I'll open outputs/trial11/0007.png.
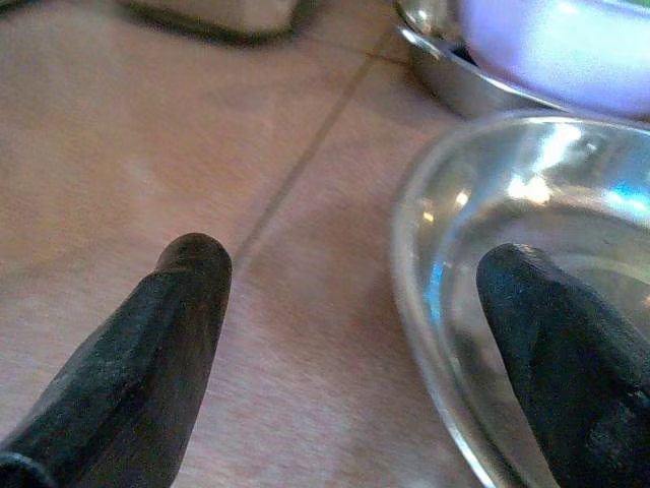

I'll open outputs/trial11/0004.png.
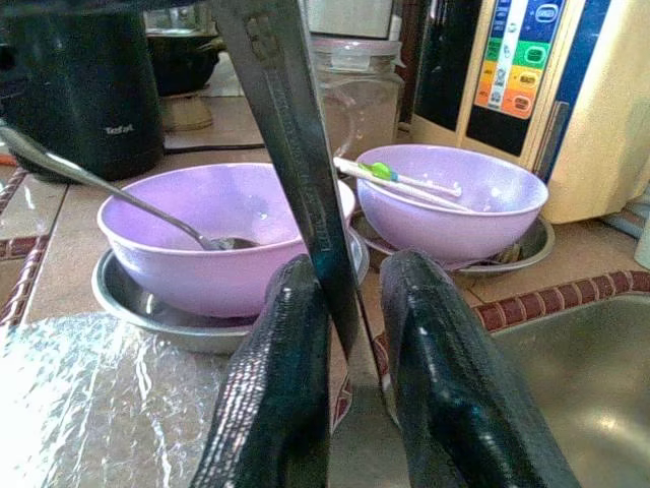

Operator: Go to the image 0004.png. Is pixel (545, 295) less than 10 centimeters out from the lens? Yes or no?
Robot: No.
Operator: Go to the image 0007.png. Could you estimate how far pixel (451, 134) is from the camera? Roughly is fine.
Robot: Roughly 14 centimeters.
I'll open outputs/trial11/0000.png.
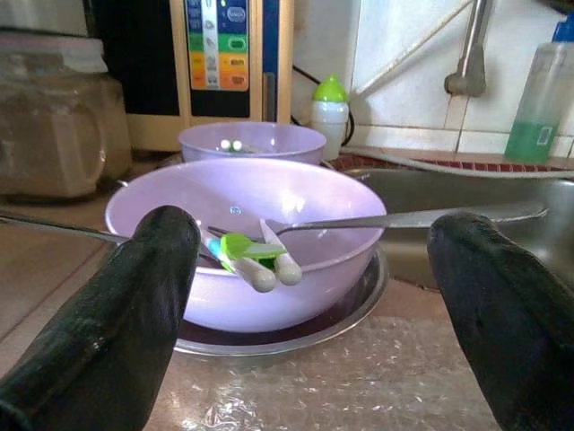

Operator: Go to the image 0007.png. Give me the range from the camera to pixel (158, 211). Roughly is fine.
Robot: Roughly 15 centimeters.
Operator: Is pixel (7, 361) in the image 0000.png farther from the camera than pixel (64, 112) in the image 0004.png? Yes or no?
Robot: No.
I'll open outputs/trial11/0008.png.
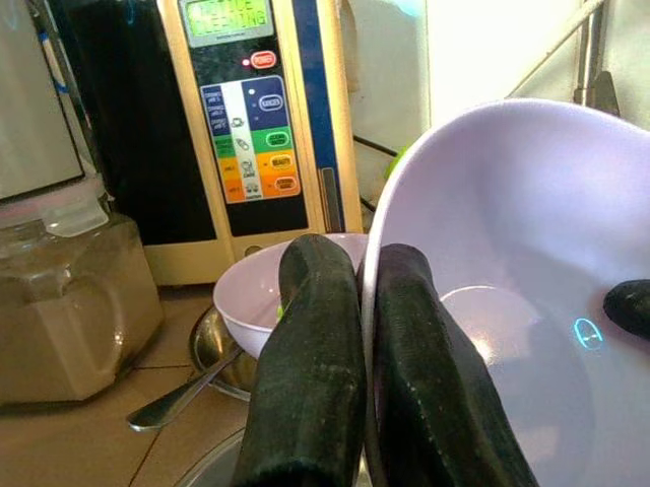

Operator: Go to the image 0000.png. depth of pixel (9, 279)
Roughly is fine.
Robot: Roughly 24 centimeters.
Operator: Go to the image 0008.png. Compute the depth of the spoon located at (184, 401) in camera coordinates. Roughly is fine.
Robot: Roughly 22 centimeters.
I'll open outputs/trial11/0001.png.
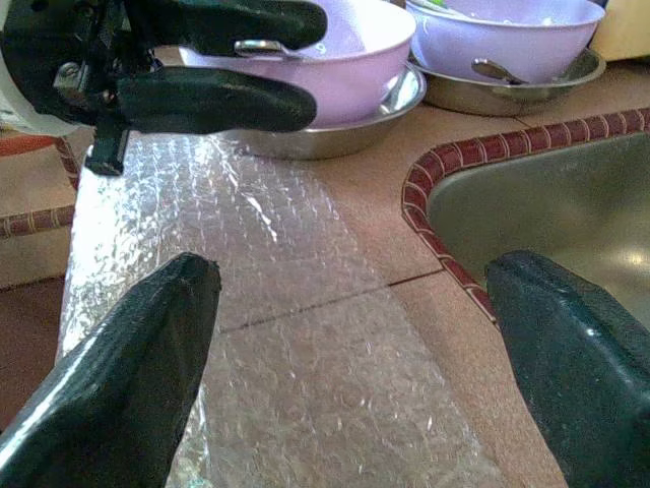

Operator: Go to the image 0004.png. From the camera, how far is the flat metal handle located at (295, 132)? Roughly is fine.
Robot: Roughly 7 centimeters.
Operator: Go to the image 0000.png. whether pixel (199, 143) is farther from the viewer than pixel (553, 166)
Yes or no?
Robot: No.
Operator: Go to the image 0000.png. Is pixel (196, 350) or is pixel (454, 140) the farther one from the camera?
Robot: Pixel (454, 140).
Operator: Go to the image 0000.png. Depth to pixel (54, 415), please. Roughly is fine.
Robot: Roughly 5 centimeters.
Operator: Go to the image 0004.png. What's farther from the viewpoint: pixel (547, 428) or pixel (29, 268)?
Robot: Pixel (29, 268).
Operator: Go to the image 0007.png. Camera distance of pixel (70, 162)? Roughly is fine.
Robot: Roughly 16 centimeters.
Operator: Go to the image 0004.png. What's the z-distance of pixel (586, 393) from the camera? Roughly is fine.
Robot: Roughly 35 centimeters.
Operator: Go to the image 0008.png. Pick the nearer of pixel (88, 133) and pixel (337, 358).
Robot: Pixel (337, 358).
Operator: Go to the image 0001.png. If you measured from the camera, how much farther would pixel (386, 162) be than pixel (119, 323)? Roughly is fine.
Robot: Roughly 19 centimeters.
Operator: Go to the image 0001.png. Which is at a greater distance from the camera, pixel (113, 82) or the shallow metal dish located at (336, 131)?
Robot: The shallow metal dish located at (336, 131).
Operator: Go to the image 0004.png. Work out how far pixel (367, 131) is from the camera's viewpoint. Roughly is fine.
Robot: Roughly 44 centimeters.
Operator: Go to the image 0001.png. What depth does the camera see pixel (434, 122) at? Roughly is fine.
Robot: Roughly 30 centimeters.
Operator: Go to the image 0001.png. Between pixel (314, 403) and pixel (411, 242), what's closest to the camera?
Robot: Pixel (314, 403).
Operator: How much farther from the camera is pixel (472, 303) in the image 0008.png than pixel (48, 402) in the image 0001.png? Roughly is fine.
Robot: 10 centimeters.
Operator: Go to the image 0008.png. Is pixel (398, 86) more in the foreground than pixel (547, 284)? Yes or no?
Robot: No.
